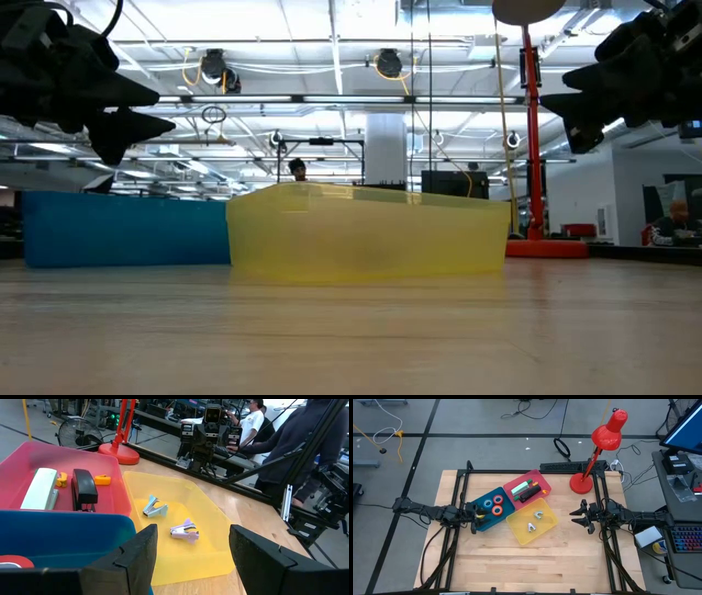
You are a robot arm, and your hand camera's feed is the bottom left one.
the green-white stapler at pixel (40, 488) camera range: 0.276 metres
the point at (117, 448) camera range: 0.644 metres
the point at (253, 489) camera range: 0.774 metres
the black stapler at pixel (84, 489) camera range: 0.296 metres
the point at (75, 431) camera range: 2.310 metres
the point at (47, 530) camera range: 0.217 metres
